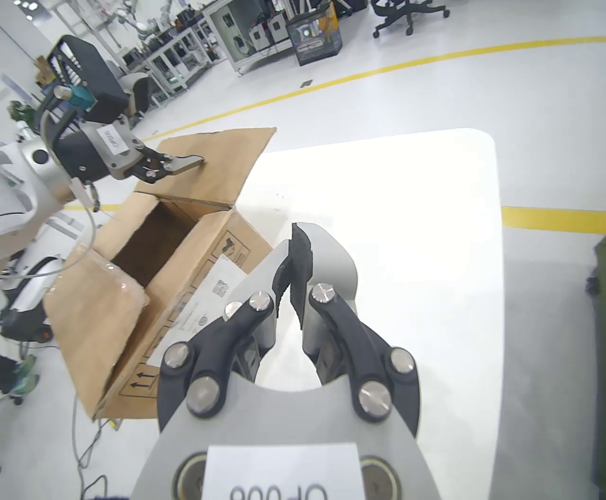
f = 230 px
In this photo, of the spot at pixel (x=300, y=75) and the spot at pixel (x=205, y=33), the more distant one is the spot at pixel (x=205, y=33).
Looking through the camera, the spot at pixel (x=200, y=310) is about 0.3 m away.
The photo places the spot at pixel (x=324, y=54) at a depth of 2.4 m.
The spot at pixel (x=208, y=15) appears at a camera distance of 2.8 m.
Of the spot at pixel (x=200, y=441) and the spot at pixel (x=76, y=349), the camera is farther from the spot at pixel (x=76, y=349).
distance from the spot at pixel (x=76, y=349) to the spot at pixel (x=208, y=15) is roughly 4.1 m
